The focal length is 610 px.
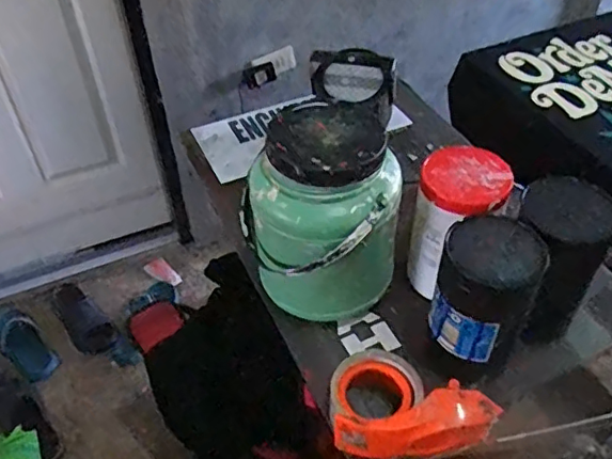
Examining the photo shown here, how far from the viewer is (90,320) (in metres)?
2.006

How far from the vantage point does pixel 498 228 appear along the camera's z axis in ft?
1.949

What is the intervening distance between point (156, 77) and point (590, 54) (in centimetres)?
129.1

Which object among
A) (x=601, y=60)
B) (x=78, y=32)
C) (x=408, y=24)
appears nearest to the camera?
(x=601, y=60)

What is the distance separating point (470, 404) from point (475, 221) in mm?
176

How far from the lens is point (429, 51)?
7.277ft

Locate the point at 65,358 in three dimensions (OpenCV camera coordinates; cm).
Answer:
(-74.9, 40.1, 190.5)

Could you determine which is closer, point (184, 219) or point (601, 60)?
point (601, 60)

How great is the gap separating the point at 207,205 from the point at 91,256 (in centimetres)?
42.7

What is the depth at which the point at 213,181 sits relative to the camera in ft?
7.150

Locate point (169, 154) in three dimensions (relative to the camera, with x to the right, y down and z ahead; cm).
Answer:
(-46.8, -25.8, 209.3)

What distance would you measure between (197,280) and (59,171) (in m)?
0.581

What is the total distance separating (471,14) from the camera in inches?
88.38

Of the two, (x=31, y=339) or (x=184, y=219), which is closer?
(x=31, y=339)

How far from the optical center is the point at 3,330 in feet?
6.308

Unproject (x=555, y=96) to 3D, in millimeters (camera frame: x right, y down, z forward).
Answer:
(442, -235, 1079)

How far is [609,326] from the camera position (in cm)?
71.8

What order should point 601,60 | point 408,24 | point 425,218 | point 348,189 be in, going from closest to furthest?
point 348,189
point 425,218
point 601,60
point 408,24

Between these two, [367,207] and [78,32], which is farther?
[78,32]

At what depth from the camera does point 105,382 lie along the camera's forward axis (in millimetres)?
1853

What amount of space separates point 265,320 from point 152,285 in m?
0.930

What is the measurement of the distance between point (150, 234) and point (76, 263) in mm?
261

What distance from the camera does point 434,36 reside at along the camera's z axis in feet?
7.195
